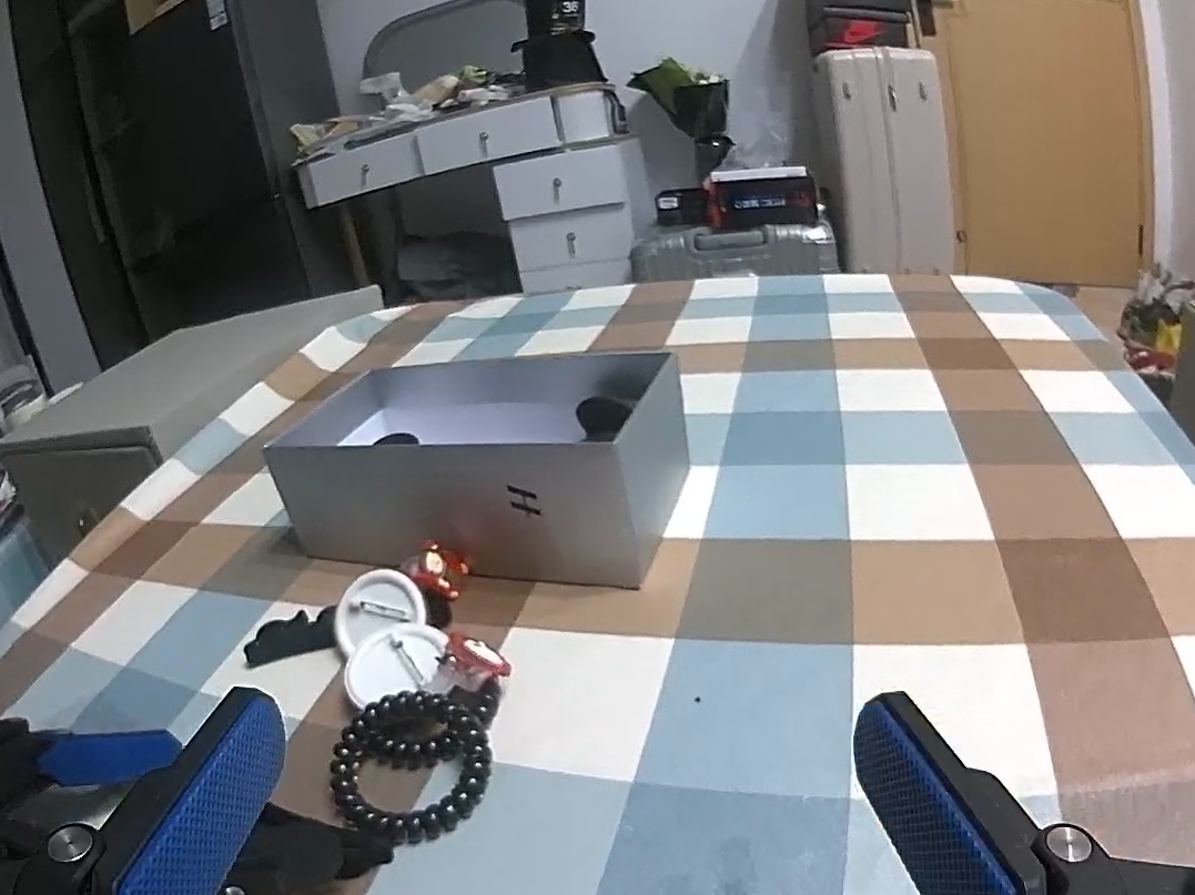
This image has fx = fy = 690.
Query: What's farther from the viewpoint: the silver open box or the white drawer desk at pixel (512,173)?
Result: The white drawer desk
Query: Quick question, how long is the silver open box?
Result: 0.20 metres
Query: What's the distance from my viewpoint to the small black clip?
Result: 0.27 metres
